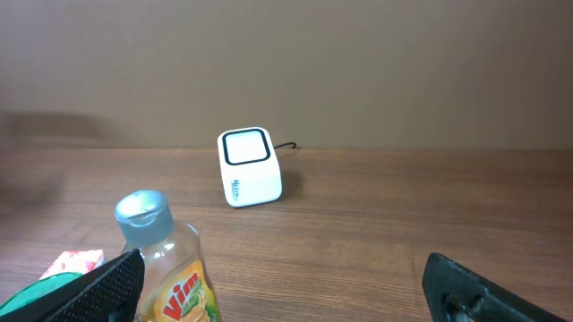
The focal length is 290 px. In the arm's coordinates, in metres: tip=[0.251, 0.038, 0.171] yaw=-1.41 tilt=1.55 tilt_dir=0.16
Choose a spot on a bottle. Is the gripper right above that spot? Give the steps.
Bottle: pixel (177, 299)
Going straight down, the gripper lands: below the image
Gap right in the image ≈ -0.076 m
Gap up in the image ≈ 0.061 m
Image right, in the arm's axes = (cos(yaw), sin(yaw)) = (cos(-1.41), sin(-1.41)) = (0.160, -0.987)
Image up, in the arm's axes = (-sin(yaw), cos(yaw)) = (0.987, 0.160)
Move = gap right × image right + gap up × image up = -0.076 × (0.160, -0.987) + 0.061 × (0.987, 0.160) = (0.048, 0.085) m
New position = tip + move = (0.251, 0.038) + (0.048, 0.085) = (0.299, 0.123) m
Distance to move = √(0.048² + 0.085²) = 0.098 m
Lined up (within 0.02 m)? 0.098 ≥ 0.02, so no
